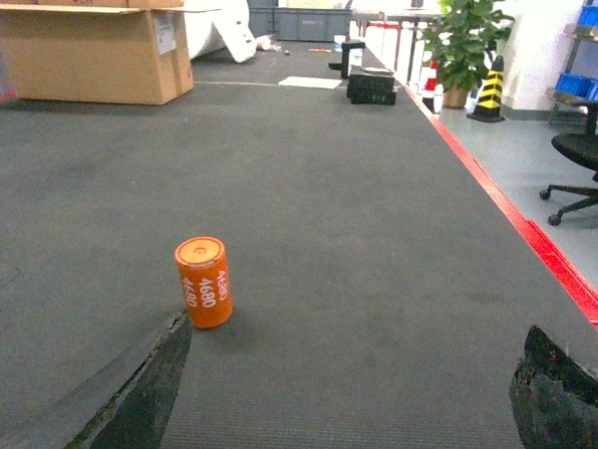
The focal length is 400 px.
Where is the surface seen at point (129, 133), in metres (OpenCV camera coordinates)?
(-0.404, -0.218, 0.974)

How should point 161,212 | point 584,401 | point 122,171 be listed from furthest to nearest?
point 122,171, point 161,212, point 584,401

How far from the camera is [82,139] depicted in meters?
0.932

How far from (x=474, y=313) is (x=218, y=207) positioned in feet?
1.309

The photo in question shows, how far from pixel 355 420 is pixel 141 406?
28.5 centimetres

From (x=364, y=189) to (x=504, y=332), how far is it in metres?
0.363

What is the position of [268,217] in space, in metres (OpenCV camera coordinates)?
(-0.046, -0.010, 0.614)

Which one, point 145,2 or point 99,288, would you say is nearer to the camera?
point 99,288

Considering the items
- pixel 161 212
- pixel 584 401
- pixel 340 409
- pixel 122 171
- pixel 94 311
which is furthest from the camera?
pixel 122 171

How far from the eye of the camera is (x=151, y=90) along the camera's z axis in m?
1.179

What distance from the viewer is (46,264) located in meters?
0.498

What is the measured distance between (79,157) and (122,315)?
538 millimetres

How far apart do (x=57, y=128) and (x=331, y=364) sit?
3.141 ft

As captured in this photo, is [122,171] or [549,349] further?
[122,171]

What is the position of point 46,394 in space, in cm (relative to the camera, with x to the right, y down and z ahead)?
(-21.4, 14.4, 34.0)

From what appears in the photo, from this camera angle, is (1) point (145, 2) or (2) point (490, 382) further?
(1) point (145, 2)

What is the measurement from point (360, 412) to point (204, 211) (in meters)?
0.400

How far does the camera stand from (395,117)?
1.132 metres

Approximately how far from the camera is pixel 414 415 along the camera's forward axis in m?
0.327

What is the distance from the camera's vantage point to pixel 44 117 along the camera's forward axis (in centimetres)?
109.0

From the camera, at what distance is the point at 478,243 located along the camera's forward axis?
56.1 centimetres

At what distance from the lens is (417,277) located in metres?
0.487

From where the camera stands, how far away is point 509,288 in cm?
47.0
